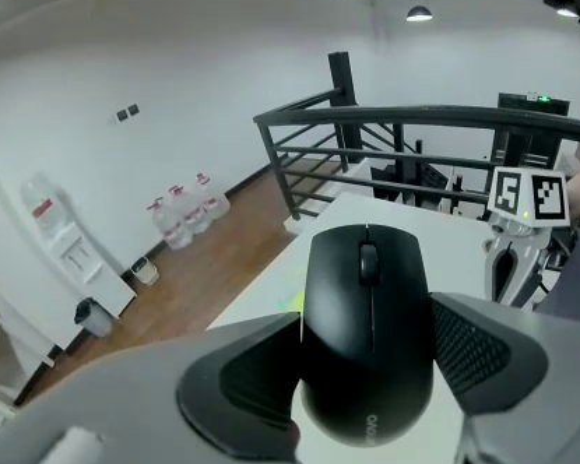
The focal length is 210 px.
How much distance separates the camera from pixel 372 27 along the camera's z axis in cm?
292.1

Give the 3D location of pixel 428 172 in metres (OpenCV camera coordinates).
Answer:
(2.220, -0.950, 2.830)

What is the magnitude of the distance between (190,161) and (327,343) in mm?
2578

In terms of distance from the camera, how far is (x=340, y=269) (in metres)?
0.105

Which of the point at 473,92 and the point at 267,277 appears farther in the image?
the point at 473,92

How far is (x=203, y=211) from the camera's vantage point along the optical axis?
2380 millimetres

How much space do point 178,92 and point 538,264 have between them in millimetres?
2732

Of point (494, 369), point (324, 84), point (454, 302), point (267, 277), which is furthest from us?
point (324, 84)

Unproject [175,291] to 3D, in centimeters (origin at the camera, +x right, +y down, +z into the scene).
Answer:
(-100.9, 52.2, 186.6)

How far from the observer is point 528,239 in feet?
0.470

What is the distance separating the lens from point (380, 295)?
0.311 feet

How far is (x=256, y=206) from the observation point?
8.025 feet

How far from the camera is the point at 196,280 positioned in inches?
74.36

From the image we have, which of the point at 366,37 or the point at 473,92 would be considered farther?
the point at 366,37

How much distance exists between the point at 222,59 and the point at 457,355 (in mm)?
2914

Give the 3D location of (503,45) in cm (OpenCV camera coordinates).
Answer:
(341.8, -321.5, 147.4)

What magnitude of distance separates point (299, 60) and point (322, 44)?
606mm

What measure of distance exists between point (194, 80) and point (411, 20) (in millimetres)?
3939

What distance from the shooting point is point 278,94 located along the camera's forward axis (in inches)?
101.76

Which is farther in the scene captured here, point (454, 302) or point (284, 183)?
point (284, 183)

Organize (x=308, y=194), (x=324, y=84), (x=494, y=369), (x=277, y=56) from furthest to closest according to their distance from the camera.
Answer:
(x=324, y=84) → (x=277, y=56) → (x=308, y=194) → (x=494, y=369)

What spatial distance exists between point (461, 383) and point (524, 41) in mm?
4977

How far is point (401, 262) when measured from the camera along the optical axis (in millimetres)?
98
